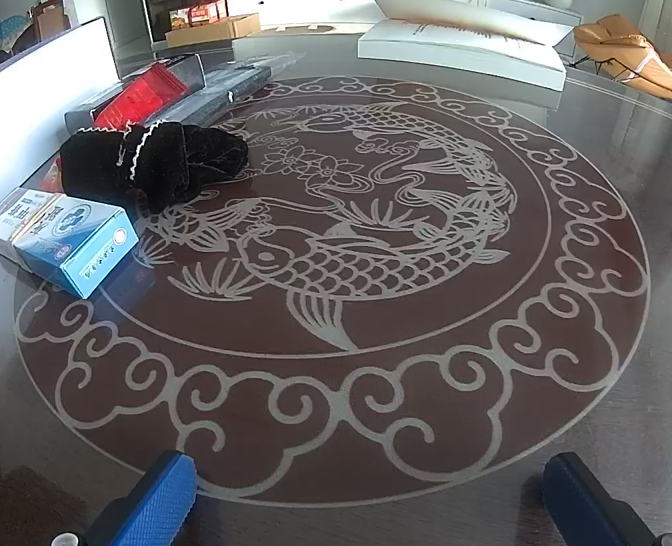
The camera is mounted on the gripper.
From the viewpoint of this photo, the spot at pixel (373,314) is 15.2 centimeters away.
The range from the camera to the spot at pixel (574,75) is 39.3 centimeters.
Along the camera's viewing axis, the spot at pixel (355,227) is 18.9 centimeters out.
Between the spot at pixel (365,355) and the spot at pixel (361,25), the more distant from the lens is the spot at pixel (361,25).
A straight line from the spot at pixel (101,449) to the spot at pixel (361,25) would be 292.6 centimeters long.
